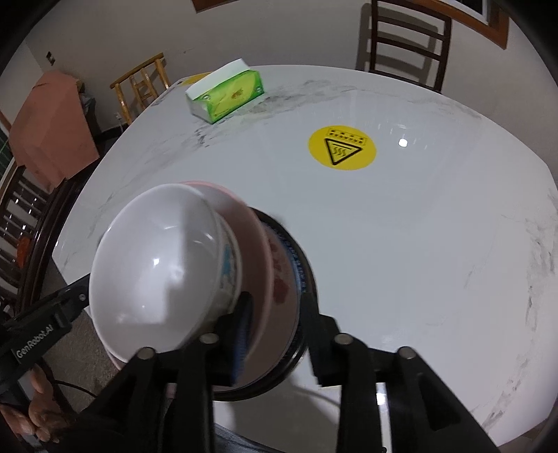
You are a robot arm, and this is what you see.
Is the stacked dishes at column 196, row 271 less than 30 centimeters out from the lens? Yes
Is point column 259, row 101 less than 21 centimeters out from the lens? No
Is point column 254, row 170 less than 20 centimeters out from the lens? No
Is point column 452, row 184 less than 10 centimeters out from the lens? No
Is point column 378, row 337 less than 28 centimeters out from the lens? Yes
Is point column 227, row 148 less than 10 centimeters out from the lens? No
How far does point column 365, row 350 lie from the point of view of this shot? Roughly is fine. Roughly 7 centimeters
